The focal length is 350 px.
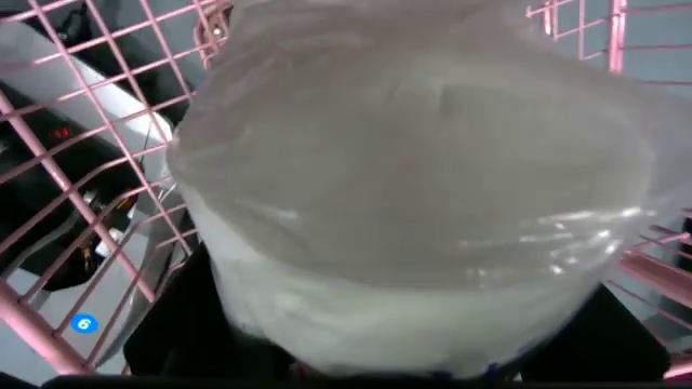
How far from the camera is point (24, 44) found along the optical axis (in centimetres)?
51.0

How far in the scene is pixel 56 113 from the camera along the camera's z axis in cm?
56.3

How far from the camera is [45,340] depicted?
0.208 m

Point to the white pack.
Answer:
(421,162)

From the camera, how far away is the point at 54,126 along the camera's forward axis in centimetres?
57.3

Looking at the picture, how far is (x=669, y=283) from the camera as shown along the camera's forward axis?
0.842ft

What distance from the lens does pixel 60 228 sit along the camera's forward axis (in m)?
0.663

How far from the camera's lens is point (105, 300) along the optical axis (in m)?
0.665
